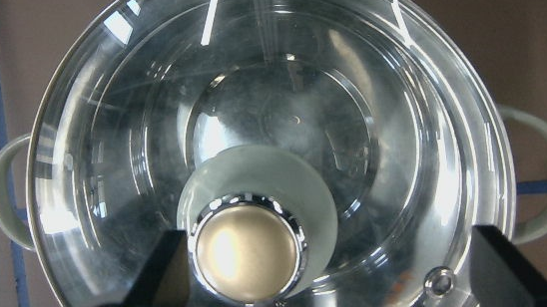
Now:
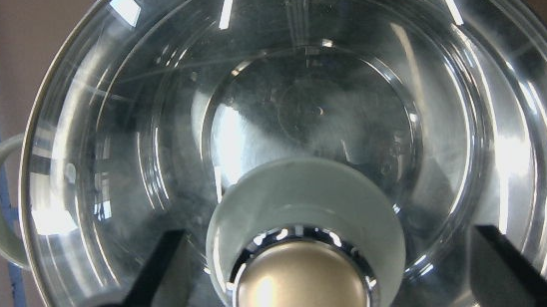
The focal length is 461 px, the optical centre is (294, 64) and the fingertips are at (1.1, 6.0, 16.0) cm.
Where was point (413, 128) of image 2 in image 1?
[370, 133]
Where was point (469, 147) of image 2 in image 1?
[418, 150]
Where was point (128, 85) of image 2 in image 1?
[119, 95]
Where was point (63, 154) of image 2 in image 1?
[62, 150]
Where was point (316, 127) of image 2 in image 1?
[286, 131]
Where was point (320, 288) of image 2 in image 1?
[261, 242]
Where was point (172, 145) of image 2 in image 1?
[160, 150]
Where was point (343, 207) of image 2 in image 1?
[286, 184]
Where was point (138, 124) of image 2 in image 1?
[129, 130]
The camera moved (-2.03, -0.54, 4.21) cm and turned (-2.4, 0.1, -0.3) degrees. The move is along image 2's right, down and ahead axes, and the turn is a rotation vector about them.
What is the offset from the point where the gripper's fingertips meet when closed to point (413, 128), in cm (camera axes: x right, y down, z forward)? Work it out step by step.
In image 1: (370, 133)
Lens distortion: small
Without the rotation = (370, 133) rotated by (2.4, -0.1, 0.3) degrees = (368, 114)
Parallax in x = 368 - 413 = -45 px
Pixels from centre = 368 - 294 = 74 px
Depth = (focal length · move right - pixels from centre · move ahead) / parallax = (461 · (-2.03) - 74 · 4.21) / (-45) = (-935.83 - 311.54) / (-45) = -1247.37 / (-45) = 27.7 cm
Right of the camera = (x - centre x) · depth / focal length = (413 - 294) · 27.7 / 461 = 7.2 cm
Down from the camera = (y - centre y) · depth / focal length = (128 - 64) · 27.7 / 461 = 3.8 cm
Offset = (right, down, depth) - fingertips = (7.2, 3.8, 27.7) - (1.1, 6.0, 16.0) = (6.1, -2.2, 11.7) cm
Between the fingers? no
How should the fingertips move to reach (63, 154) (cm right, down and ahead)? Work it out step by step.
In image 1: (62, 150)
Lens distortion: small
Without the rotation = (62, 150) rotated by (2.4, -0.1, 0.3) degrees = (62, 129)
Parallax in y = 129 - 154 = -25 px
Pixels from centre = 129 - 64 = 65 px
Depth = (focal length · move down - pixels from centre · move ahead) / parallax = (461 · (-0.54) - 65 · 4.21) / (-25) = (-248.94 - 273.65) / (-25) = -522.59 / (-25) = 20.9 cm
Right of the camera = (x - centre x) · depth / focal length = (63 - 294) · 20.9 / 461 = -10.5 cm
Down from the camera = (y - centre y) · depth / focal length = (154 - 64) · 20.9 / 461 = 4.1 cm
Offset = (right, down, depth) - fingertips = (-10.5, 4.1, 20.9) - (1.1, 6.0, 16.0) = (-11.6, -1.9, 4.9) cm
Between the fingers? no
